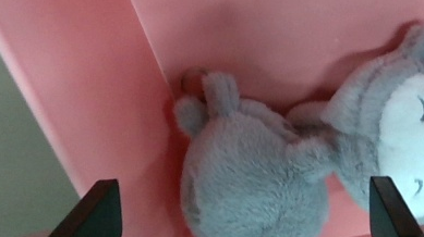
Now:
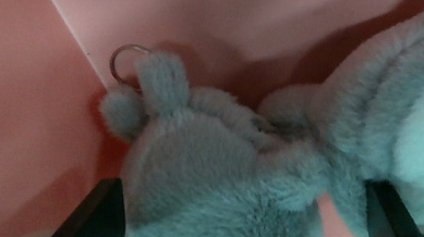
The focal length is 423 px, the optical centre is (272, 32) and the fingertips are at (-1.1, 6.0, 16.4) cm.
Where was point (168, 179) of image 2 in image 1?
[225, 156]
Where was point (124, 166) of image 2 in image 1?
[190, 151]
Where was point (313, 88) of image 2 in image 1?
[325, 103]
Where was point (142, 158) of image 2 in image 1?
[206, 142]
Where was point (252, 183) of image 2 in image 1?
[282, 161]
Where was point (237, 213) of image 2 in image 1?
[272, 180]
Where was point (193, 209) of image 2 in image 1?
[242, 176]
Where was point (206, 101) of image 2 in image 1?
[251, 108]
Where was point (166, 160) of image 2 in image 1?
[224, 143]
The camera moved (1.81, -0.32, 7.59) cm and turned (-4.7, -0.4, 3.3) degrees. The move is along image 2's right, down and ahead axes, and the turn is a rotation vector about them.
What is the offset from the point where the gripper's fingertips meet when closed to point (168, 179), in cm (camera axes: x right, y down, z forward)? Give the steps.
Same point in image 1: (225, 156)
Lens distortion: small
Without the rotation = (225, 156) rotated by (4.7, 0.4, -3.3) degrees = (235, 121)
Disparity in x = 235 − 168 = 67 px
Pixels from centre = 235 − 272 = -37 px
Depth = (focal length × move right − pixels from centre × move ahead) ÷ disparity = (423 × 1.81 − (-37) × 7.59) ÷ 67 = (765.63 − (-280.83)) ÷ 67 = 1046.46 ÷ 67 = 15.6 cm
Right of the camera = (x − centre x) × depth ÷ focal length = (168 − 272) × 15.6 ÷ 423 = -3.8 cm
Down from the camera = (y − centre y) × depth ÷ focal length = (179 − 32) × 15.6 ÷ 423 = 5.4 cm
Offset = (right, down, depth) − fingertips = (-3.8, 5.4, 15.6) − (-1.1, 6.0, 16.4) = (-2.7, -0.6, -0.8) cm
Between the fingers? maybe
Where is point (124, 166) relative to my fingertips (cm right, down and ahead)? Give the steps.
Same point in image 1: (190, 151)
Lens distortion: small
Without the rotation = (190, 151) rotated by (4.7, 0.4, -3.3) degrees = (200, 119)
Disparity in x = 200 − 124 = 76 px
Pixels from centre = 200 − 272 = -72 px
Depth = (focal length × move right − pixels from centre × move ahead) ÷ disparity = (423 × 1.81 − (-72) × 7.59) ÷ 76 = (765.63 − (-546.48)) ÷ 76 = 1312.11 ÷ 76 = 17.3 cm
Right of the camera = (x − centre x) × depth ÷ focal length = (124 − 272) × 17.3 ÷ 423 = -6.1 cm
Down from the camera = (y − centre y) × depth ÷ focal length = (166 − 32) × 17.3 ÷ 423 = 5.5 cm
Offset = (right, down, depth) − fingertips = (-6.1, 5.5, 17.3) − (-1.1, 6.0, 16.4) = (-5.0, -0.5, 0.9) cm
Between the fingers? maybe
